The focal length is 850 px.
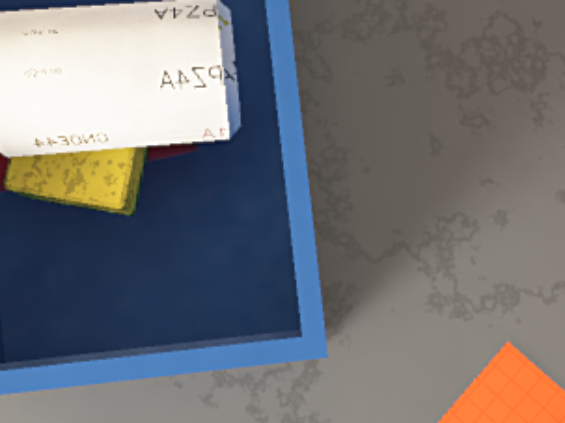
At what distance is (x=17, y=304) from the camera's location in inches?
20.24

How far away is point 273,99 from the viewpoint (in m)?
0.522

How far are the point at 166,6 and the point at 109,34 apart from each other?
0.031 metres

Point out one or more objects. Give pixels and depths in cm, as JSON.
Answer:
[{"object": "jar", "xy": [88, 77], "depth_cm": 37.9}]

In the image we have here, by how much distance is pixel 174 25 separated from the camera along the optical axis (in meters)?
0.384

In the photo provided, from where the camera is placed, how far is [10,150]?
39.8cm

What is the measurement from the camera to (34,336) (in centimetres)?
51.1

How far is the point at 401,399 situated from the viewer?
50.0 cm

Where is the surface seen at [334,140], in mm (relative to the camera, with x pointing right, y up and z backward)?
(32, 43, -521)

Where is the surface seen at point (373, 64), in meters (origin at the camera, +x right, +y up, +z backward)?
(0.057, 0.091, -0.526)

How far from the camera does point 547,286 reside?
50.5 centimetres

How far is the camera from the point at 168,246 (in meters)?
0.514
